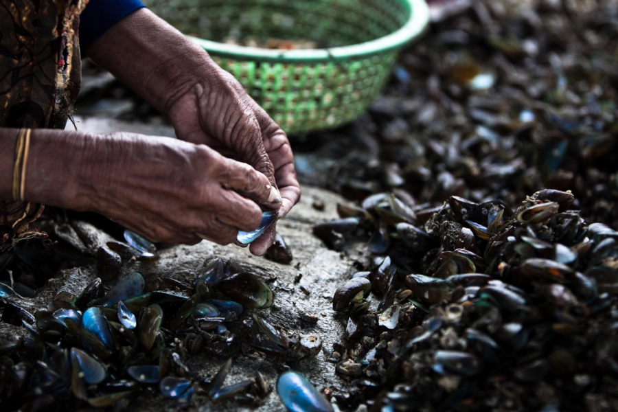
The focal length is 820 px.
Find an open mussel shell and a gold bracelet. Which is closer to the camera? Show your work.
Open mussel shell: pixel (246, 290), depth ≈ 74.6 cm
Gold bracelet: pixel (20, 163), depth ≈ 62.8 cm
Comparison: 62.8 < 74.6
Closer to the camera: gold bracelet
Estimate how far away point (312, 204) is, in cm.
97.0
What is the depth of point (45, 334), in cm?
68.2
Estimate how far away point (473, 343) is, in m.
0.630
